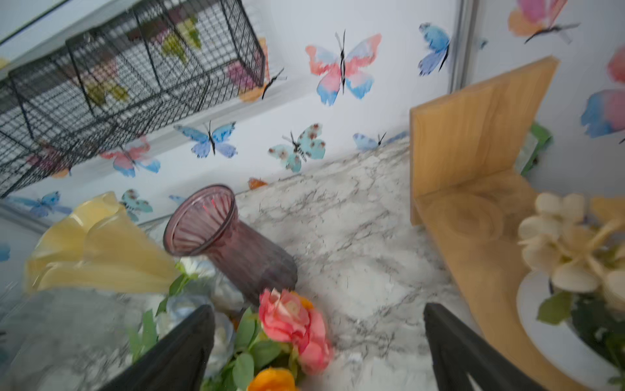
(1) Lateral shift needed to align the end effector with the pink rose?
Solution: 1.3 in to the left
